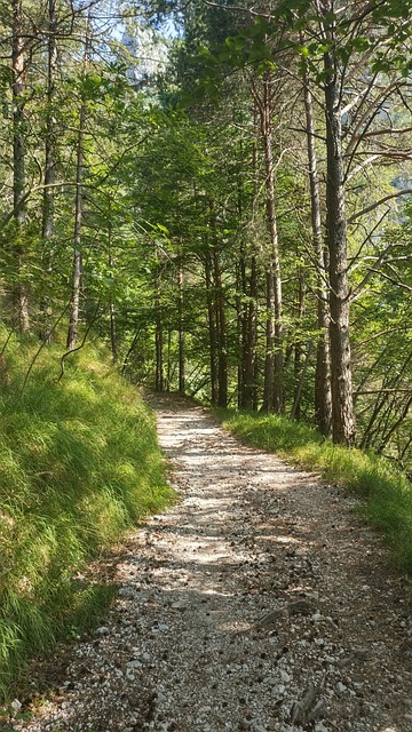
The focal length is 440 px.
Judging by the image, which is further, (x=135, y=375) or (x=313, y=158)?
(x=135, y=375)

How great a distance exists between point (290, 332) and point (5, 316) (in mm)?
7406

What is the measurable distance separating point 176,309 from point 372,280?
32.0 ft

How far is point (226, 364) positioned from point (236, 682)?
587 inches

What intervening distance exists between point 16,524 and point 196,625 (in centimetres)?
168

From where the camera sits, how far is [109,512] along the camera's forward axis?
4.75 m

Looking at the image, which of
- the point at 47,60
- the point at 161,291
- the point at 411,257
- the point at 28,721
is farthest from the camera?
the point at 161,291

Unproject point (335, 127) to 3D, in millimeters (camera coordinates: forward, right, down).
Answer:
(7238, 2138, -3927)

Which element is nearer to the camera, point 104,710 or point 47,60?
point 104,710

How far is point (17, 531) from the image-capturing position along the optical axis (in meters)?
3.56

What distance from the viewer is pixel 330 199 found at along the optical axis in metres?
7.43

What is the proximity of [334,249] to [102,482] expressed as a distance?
209 inches

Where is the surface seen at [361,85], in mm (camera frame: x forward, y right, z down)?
(9586, 3380, -6124)

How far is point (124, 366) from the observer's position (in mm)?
19359

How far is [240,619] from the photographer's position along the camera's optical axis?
360 cm

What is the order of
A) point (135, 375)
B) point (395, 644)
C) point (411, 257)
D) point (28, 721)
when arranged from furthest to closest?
point (135, 375) → point (411, 257) → point (395, 644) → point (28, 721)

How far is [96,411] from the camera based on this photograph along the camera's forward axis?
7.19 meters

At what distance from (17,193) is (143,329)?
14.6m

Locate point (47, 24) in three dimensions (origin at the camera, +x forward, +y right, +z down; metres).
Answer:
(8.11, -2.92, -6.30)

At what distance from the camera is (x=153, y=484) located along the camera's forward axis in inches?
244

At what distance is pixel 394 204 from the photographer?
35.0 ft

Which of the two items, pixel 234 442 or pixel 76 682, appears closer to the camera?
pixel 76 682

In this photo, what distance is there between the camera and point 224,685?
2.91 m
